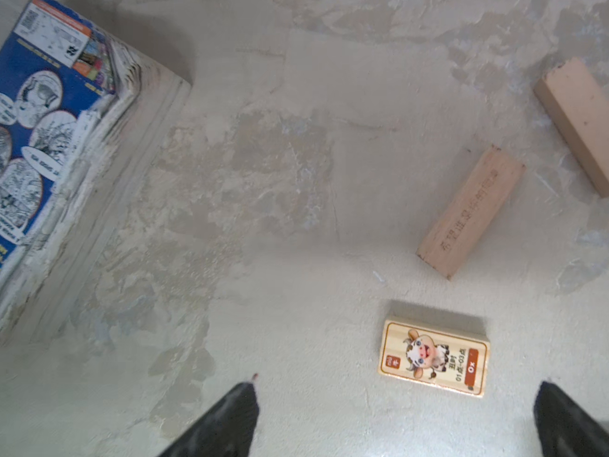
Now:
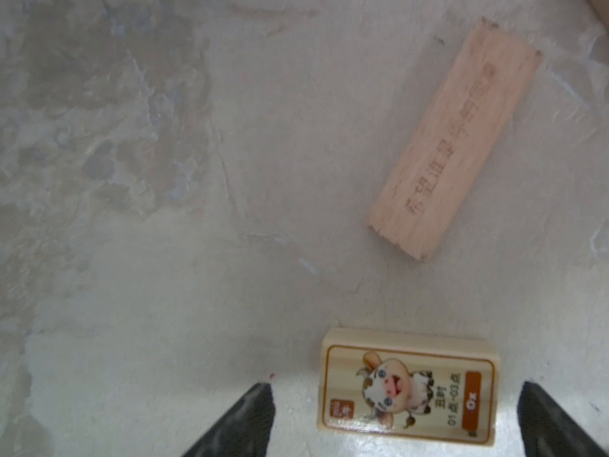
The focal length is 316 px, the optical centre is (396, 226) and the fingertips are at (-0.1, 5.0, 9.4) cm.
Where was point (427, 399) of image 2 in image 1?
[444, 362]
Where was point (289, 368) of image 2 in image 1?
[360, 337]
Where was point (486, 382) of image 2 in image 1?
[481, 356]
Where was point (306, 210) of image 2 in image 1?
[380, 242]
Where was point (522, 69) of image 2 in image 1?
[514, 174]
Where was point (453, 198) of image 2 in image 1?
[468, 244]
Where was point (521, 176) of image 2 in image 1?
[513, 234]
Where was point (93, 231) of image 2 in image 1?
[256, 242]
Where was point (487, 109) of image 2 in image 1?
[492, 195]
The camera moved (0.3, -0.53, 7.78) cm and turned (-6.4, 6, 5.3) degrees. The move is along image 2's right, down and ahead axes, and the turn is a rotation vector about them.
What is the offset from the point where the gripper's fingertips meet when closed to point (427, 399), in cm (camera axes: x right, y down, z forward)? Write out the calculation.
Match in image 1: (444, 362)
Lens distortion: small
Without the rotation = (444, 362) rotated by (6.4, -6, -5.3) degrees = (419, 317)
Parallax in y = 317 - 399 = -82 px
Pixels from centre = 317 - 226 = 91 px
Depth = (focal length × move down - pixels from centre × move ahead) / parallax = (316 × (-0.53) - 91 × 7.78) / (-82) = (-167.48 - 707.98) / (-82) = -875.46 / (-82) = 10.7 cm
Right of the camera ≈ 1.0 cm
Down from the camera ≈ 5.5 cm
Offset = (right, down, depth) - fingertips = (1.0, 5.5, 10.7) - (-0.1, 5.0, 9.4) = (1.1, 0.5, 1.3) cm
Would the fingertips close on that exact spot? maybe
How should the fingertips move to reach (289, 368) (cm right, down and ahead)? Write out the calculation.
Match in image 1: (360, 337)
Lens distortion: small
Without the rotation = (360, 337) rotated by (6.4, -6, -5.3) degrees = (336, 304)
Parallax in y = 304 - 368 = -64 px
Pixels from centre = 304 - 226 = 78 px
Depth = (focal length × move down - pixels from centre × move ahead) / parallax = (316 × (-0.53) - 78 × 7.78) / (-64) = (-167.48 - 606.84) / (-64) = -774.32 / (-64) = 12.1 cm
Right of the camera ≈ -4.1 cm
Down from the camera ≈ 5.1 cm
Offset = (right, down, depth) - fingertips = (-4.1, 5.1, 12.1) - (-0.1, 5.0, 9.4) = (-4.0, 0.1, 2.7) cm
Would the fingertips close on that exact spot? no
